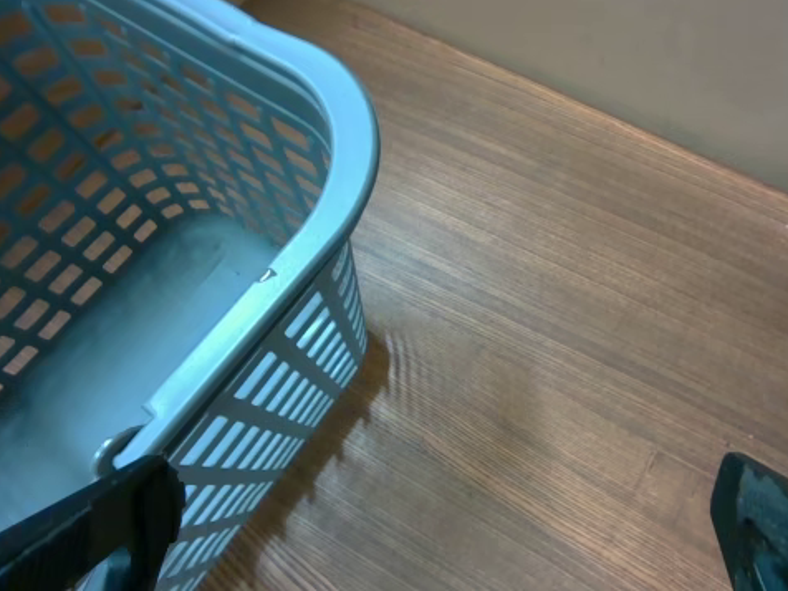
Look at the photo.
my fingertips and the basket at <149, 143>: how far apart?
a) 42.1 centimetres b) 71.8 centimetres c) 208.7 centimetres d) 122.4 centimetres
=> a
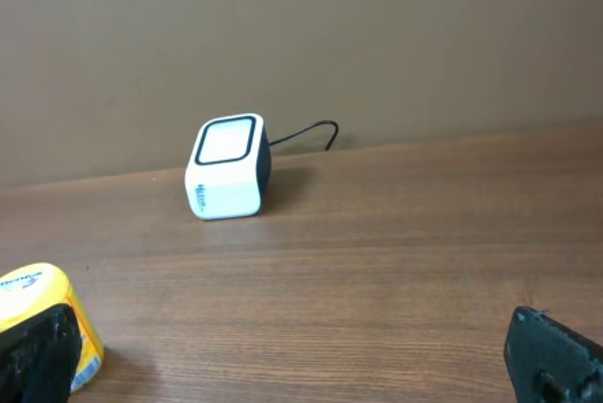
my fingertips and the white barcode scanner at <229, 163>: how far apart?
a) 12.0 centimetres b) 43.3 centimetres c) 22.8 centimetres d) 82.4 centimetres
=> b
